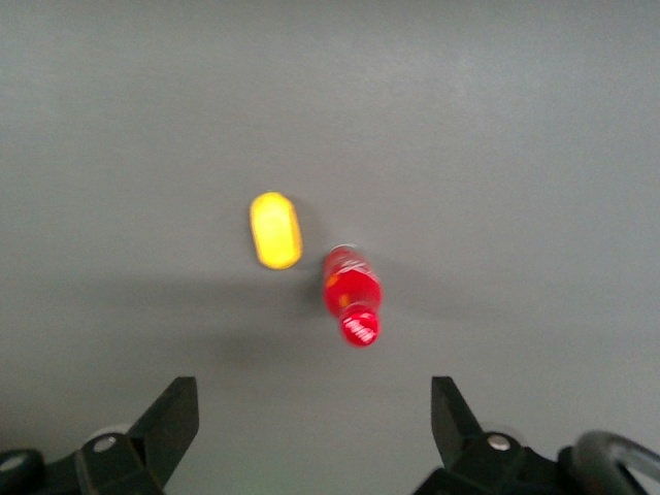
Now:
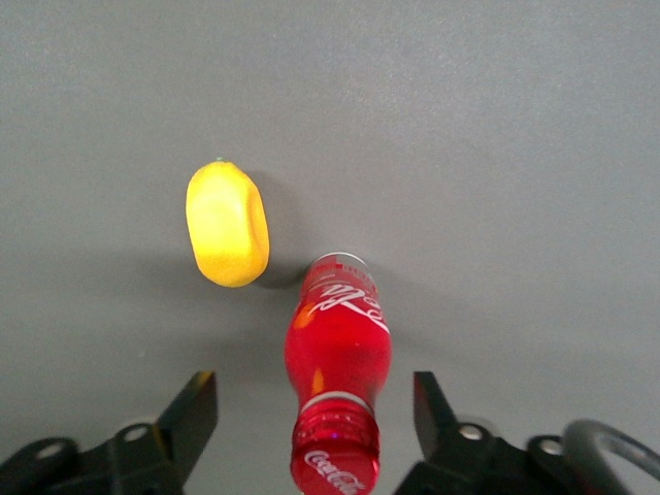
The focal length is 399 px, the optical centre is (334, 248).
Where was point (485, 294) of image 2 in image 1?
[438, 266]
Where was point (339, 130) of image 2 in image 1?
[340, 168]
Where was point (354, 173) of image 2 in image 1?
[351, 194]
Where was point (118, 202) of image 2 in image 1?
[202, 220]
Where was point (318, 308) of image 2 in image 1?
[341, 270]
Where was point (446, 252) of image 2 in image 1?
[411, 240]
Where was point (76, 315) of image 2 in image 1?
[175, 295]
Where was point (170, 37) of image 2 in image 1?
[233, 117]
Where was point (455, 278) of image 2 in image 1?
[418, 257]
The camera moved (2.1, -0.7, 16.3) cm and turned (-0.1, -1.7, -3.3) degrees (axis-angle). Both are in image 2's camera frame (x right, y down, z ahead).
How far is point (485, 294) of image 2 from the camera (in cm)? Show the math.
Same point in image 1: (438, 266)
Lens distortion: small
With the camera's turn undone = (438, 266) rotated by (0.1, 1.7, 3.3) degrees = (450, 272)
Parallax in x = 450 - 485 = -35 px
Pixels from centre = 450 - 334 = 116 px
Depth = (focal length * move right - pixels from centre * move ahead) / parallax = (399 * 2.1 - 116 * 16.3) / (-35) = (837.9 - 1890.8) / (-35) = -1052.9 / (-35) = 30.1 cm
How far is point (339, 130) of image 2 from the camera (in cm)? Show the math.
Same point in image 1: (340, 168)
Lens distortion: small
With the camera's turn undone = (340, 168) rotated by (0.1, 1.7, 3.3) degrees = (356, 168)
Parallax in y = 168 - 130 = 38 px
Pixels from centre = 168 - 248 = -80 px
Depth = (focal length * move down - pixels from centre * move ahead) / parallax = (399 * (-0.7) - (-80) * 16.3) / 38 = (-279.3 - (-1304)) / 38 = 1024.7 / 38 = 27.0 cm
